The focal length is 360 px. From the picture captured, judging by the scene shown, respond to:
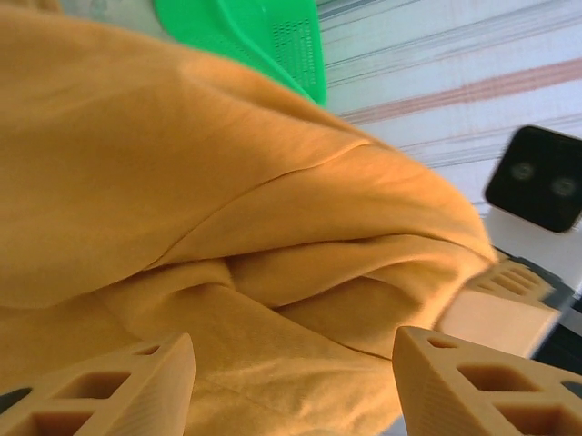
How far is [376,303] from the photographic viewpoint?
107mm

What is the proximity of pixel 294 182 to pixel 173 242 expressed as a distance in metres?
0.042

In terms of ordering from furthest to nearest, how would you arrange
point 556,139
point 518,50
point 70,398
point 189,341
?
point 518,50 → point 556,139 → point 189,341 → point 70,398

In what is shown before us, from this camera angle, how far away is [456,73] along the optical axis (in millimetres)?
623

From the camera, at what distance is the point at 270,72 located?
0.459 m

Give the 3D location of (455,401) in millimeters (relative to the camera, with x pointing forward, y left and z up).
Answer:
(61, -29, -32)

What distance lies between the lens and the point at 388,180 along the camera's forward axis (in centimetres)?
11.1

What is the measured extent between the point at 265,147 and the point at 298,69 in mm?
613

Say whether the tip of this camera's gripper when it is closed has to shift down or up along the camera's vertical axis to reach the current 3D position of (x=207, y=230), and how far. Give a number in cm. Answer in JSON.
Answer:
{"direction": "up", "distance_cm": 3.0}

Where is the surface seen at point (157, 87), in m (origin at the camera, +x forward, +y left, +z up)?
(0.100, 0.037, 0.036)

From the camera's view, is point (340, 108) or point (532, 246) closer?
point (532, 246)

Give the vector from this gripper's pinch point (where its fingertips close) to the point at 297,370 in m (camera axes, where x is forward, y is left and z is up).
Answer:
(0.014, -0.002, -0.013)

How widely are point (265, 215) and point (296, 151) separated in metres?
0.022

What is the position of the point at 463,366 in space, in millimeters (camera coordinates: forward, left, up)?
(70, -35, -30)

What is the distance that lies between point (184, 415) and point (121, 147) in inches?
2.97

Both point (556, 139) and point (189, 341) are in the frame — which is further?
point (556, 139)

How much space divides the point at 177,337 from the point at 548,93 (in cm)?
70.1

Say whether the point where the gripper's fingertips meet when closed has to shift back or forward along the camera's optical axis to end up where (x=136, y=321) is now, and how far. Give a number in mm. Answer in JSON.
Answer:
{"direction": "forward", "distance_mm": 18}

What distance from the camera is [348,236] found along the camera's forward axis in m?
0.108

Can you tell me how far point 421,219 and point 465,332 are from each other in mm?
37

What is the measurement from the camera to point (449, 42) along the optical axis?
0.627 m

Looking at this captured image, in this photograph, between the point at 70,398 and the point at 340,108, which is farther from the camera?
the point at 340,108

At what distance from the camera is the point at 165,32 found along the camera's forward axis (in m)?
0.402

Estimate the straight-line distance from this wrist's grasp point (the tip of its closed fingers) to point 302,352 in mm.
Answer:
13

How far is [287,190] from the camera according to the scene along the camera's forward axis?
0.107m

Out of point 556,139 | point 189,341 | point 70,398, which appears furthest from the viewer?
point 556,139

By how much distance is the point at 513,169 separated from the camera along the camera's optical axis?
172 mm
